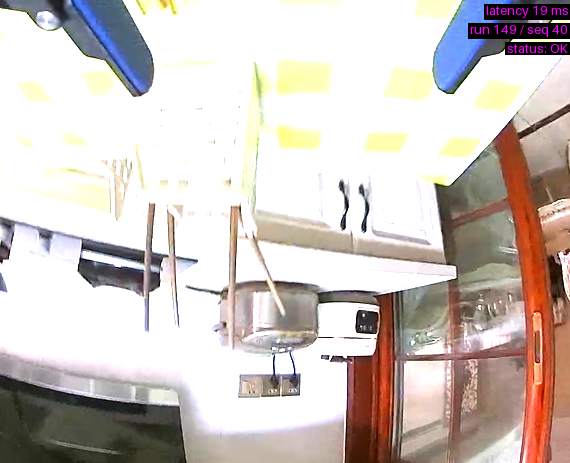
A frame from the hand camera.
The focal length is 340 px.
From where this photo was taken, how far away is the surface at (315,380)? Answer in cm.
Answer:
132.2cm
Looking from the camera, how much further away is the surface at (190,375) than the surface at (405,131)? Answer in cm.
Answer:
70.7cm
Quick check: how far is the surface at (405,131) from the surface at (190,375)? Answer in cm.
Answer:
107.3cm
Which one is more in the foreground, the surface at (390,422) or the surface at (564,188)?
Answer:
the surface at (390,422)
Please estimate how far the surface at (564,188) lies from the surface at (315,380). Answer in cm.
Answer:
255.7cm
